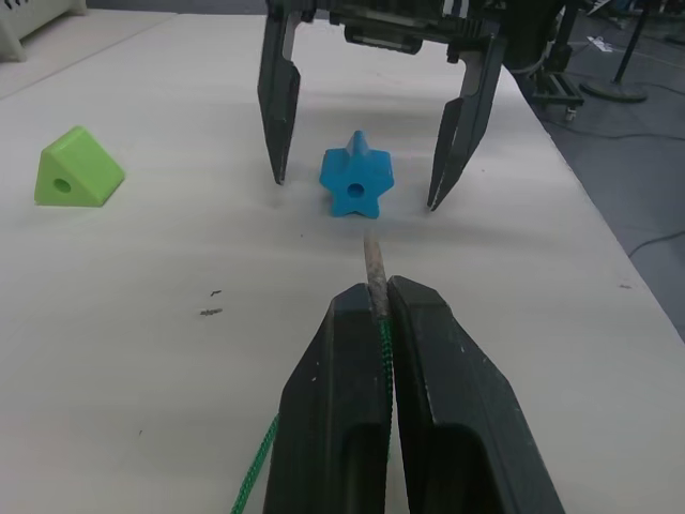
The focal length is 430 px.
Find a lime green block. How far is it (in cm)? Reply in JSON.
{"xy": [74, 167], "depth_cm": 19.0}
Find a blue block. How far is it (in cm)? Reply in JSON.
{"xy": [355, 190], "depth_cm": 19.2}
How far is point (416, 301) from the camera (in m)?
0.08
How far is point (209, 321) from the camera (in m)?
0.15
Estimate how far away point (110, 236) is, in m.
0.18
